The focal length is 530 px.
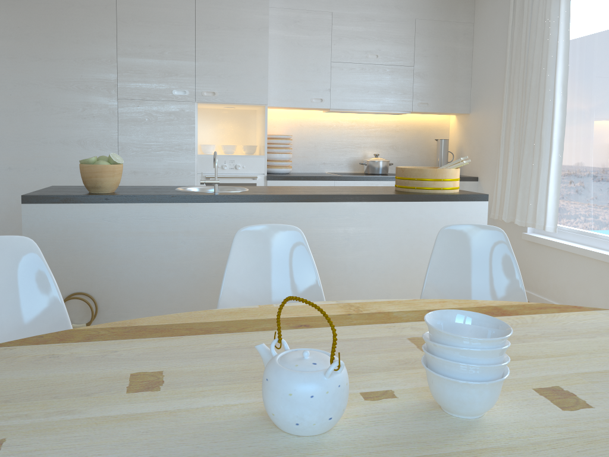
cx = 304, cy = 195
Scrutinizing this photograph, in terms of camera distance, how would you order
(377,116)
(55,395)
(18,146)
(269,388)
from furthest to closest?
(377,116)
(18,146)
(55,395)
(269,388)

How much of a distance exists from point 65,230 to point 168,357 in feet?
5.16

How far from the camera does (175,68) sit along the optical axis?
424 cm

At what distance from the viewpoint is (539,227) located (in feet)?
12.9

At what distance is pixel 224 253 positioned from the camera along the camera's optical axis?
2653mm

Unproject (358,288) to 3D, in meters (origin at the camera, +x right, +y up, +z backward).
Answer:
(0.29, -0.50, -2.84)

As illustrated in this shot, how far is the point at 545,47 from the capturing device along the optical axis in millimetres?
3905

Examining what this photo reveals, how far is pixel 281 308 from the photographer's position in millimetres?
916

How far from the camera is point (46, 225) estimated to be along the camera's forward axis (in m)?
2.45

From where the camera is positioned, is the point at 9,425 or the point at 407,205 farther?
the point at 407,205

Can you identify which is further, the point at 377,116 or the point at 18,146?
the point at 377,116

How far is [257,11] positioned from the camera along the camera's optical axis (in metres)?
4.34

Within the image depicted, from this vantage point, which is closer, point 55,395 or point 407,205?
point 55,395

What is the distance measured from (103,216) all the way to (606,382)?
2149 millimetres

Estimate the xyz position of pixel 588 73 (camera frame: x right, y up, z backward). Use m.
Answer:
(2.01, 0.86, -3.72)

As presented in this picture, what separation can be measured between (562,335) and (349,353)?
0.57 m

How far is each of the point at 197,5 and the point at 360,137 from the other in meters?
2.00

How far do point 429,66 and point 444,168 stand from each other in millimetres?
2249

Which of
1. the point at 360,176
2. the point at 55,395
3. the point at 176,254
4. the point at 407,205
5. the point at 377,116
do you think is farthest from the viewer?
the point at 377,116

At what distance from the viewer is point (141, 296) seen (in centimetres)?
258

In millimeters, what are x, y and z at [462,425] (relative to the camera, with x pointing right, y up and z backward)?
(268, -389, -889)

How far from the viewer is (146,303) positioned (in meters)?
2.59

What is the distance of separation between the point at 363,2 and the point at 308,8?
513mm
